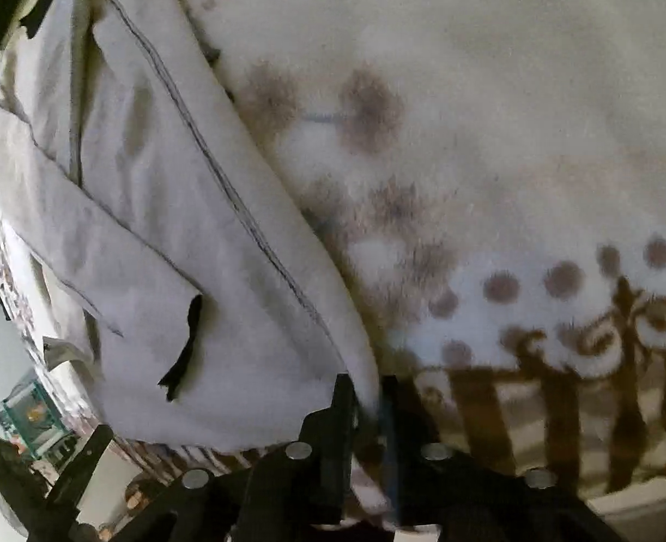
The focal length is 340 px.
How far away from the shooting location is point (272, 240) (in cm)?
12.4

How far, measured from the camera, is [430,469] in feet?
0.231

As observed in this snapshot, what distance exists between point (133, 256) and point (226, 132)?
0.329ft

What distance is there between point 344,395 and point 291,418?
0.203 ft

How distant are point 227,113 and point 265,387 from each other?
126mm

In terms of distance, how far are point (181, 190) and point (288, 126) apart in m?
0.063

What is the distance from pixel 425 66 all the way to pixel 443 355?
10.3 cm

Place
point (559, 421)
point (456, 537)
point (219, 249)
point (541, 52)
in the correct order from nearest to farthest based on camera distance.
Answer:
point (456, 537) < point (541, 52) < point (559, 421) < point (219, 249)

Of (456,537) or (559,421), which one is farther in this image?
(559,421)

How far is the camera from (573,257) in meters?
0.089

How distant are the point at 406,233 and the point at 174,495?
105 mm

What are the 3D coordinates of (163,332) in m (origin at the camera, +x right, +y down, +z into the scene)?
(-0.101, 0.034, 0.178)

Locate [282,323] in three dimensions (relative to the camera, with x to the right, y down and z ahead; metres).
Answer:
(-0.022, 0.022, 0.142)

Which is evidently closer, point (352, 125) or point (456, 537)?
point (456, 537)

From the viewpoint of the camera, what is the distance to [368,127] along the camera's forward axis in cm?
10.5

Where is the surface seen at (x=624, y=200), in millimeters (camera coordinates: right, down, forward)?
(92, -26, 75)

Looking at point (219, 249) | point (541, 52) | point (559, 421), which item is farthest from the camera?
point (219, 249)

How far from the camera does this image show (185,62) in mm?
119

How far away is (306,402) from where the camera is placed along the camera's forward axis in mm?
148

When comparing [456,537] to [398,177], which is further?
[398,177]

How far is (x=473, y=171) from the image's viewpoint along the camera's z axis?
0.095 m

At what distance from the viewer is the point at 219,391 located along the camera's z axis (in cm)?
17.4

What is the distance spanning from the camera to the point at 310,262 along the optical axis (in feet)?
0.402
